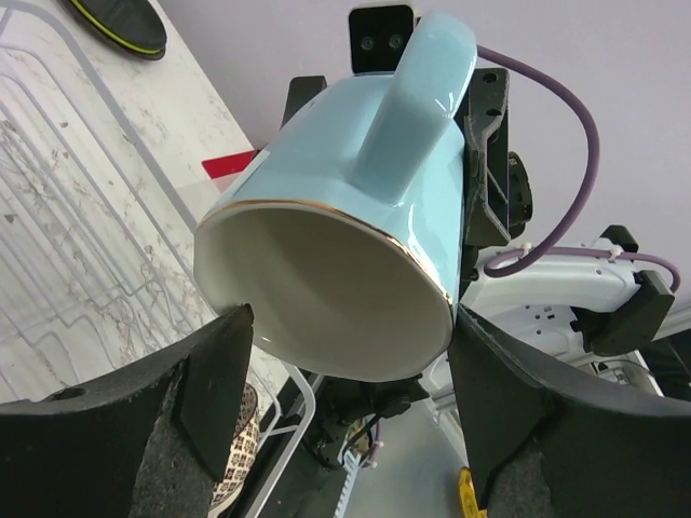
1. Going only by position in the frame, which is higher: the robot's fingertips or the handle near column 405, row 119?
the handle near column 405, row 119
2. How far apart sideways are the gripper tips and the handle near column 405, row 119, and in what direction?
right 1.4 cm
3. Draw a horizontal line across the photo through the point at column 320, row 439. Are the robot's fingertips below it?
no
